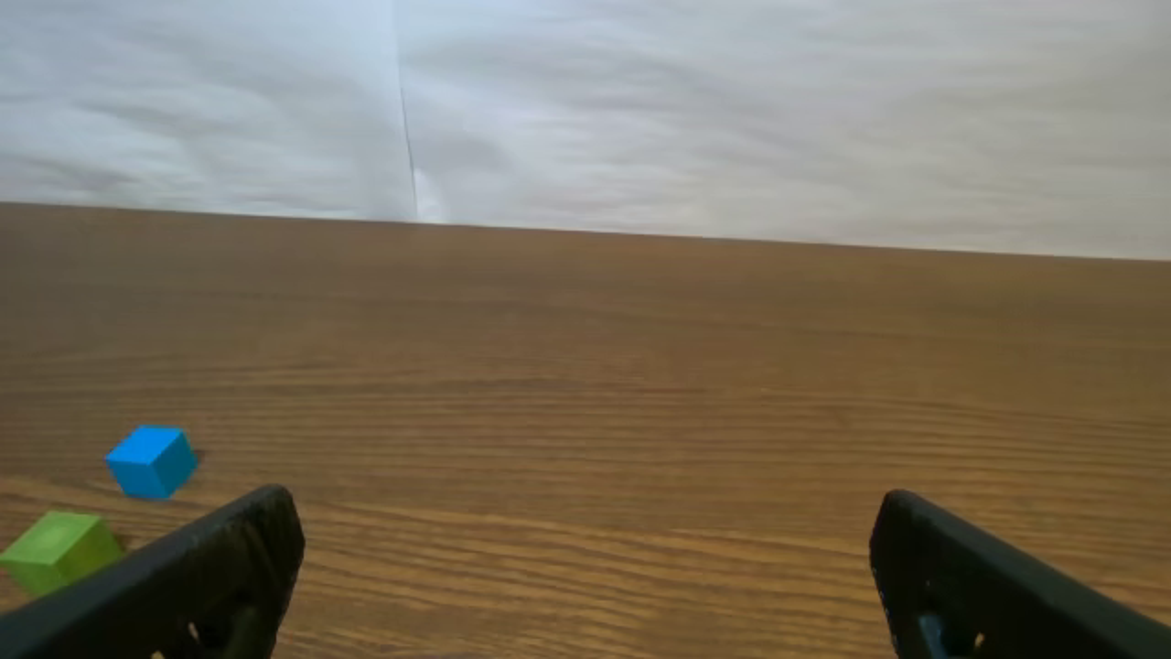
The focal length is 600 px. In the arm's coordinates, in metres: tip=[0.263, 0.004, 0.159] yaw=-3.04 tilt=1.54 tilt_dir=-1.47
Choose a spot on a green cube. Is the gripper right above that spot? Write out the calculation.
Green cube: pixel (59, 546)
Spot straight below the gripper: below the picture
Offset right in the picture: about -0.230 m
Offset up in the picture: about 0.104 m
Picture right, in the arm's axes = (cos(yaw), sin(yaw)) = (cos(-3.04), sin(-3.04)) = (-0.995, -0.101)
Picture up, in the arm's axes = (-sin(yaw), cos(yaw)) = (0.101, -0.995)
Move = offset right * picture right + offset up * picture up = -0.230 * (-0.995, -0.101) + 0.104 * (0.101, -0.995) = (0.239, -0.080) m
New position = tip + move = (0.263, 0.004) + (0.239, -0.080) = (0.502, -0.076) m
Length of the move = sqrt(0.239^2 + (-0.080)^2) = 0.252 m
Lined up (within 0.02 m)? 0.252 >= 0.02, so no
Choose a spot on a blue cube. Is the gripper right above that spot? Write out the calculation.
Blue cube: pixel (150, 464)
Spot straight below the gripper: below the picture
Offset right in the picture: about -0.224 m
Offset up in the picture: about 0.158 m
Picture right, in the arm's axes = (cos(yaw), sin(yaw)) = (cos(-3.04), sin(-3.04)) = (-0.995, -0.101)
Picture up, in the arm's axes = (-sin(yaw), cos(yaw)) = (0.101, -0.995)
Move = offset right * picture right + offset up * picture up = -0.224 * (-0.995, -0.101) + 0.158 * (0.101, -0.995) = (0.239, -0.135) m
New position = tip + move = (0.263, 0.004) + (0.239, -0.135) = (0.502, -0.131) m
Length of the move = sqrt(0.239^2 + (-0.135)^2) = 0.274 m
Lined up (within 0.02 m)? 0.274 >= 0.02, so no
